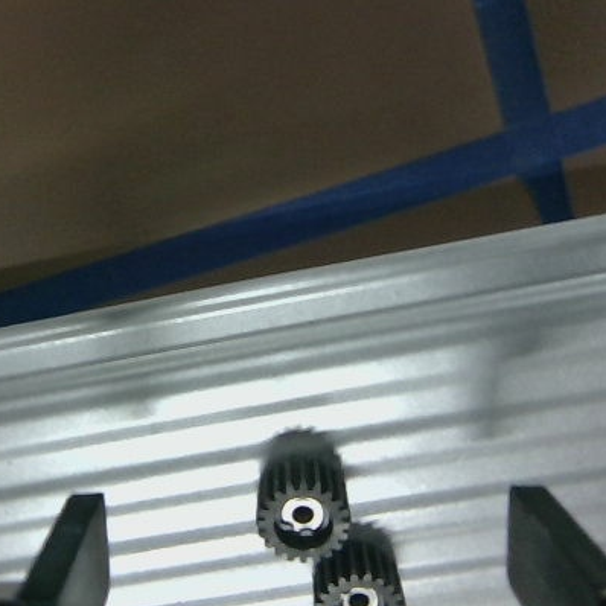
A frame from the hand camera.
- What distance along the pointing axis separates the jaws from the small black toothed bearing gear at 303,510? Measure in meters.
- Around 0.008 meters to go.
